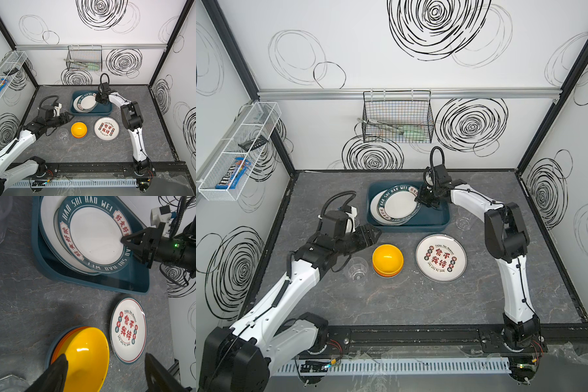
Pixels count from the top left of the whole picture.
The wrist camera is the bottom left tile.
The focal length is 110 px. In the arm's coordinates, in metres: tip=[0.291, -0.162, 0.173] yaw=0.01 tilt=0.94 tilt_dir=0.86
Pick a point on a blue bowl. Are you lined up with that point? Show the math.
Blue bowl: at (47, 354)
Spot straight below the gripper: (47, 335)
Offset right in the picture ≈ -0.006 m
Offset up in the picture ≈ -0.024 m
Picture right, in the arm's axes = (cos(yaw), sin(yaw)) = (cos(0.01), sin(0.01)) = (1.000, 0.010)
Picture up, in the arm's axes = (-sin(yaw), cos(yaw)) = (-0.010, 1.000)
Move = offset right · picture right + offset up · picture up = -0.006 · (1.000, 0.010) + (-0.024) · (-0.010, 1.000) = (-0.006, -0.024) m
New position = tip + move = (0.291, -0.162) + (-0.006, -0.024) = (0.285, -0.186) m
Distance to move = √((-0.006)² + (-0.024)²) = 0.025 m
Lined up (within 0.02 m)? 0.025 ≥ 0.02, so no
